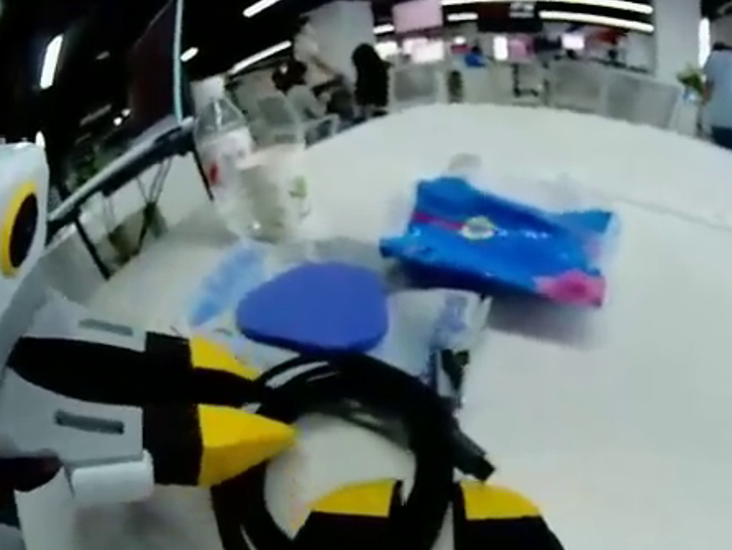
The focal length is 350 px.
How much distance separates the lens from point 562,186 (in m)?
0.204

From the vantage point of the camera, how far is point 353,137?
70.3 centimetres

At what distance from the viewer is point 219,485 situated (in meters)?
0.126

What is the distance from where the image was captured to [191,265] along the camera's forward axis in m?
0.350

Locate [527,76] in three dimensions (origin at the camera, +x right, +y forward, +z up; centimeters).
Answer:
(154.5, 291.7, 215.3)

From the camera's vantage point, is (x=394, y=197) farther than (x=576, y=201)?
Yes

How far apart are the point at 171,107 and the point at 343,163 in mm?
306

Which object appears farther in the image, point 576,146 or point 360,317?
point 576,146

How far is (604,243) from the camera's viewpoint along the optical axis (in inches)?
6.28

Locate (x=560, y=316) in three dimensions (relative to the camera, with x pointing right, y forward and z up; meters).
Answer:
(0.110, 0.175, -0.021)

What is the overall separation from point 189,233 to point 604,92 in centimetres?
165.1

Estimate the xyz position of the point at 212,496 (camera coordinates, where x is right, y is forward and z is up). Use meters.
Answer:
(-0.075, 0.124, -0.096)

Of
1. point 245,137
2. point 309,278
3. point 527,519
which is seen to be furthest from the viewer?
point 245,137

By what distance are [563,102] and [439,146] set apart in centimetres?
256.6

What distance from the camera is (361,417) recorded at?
0.493 ft

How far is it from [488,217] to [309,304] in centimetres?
12.6

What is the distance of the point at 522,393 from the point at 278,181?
25.5 centimetres

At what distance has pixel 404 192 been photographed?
36.5cm

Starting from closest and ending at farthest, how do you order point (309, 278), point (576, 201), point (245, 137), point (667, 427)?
1. point (667, 427)
2. point (576, 201)
3. point (309, 278)
4. point (245, 137)

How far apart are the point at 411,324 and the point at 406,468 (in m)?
0.077

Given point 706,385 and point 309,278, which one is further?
point 309,278

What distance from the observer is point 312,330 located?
7.67 inches

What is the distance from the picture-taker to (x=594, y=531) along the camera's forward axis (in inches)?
3.15
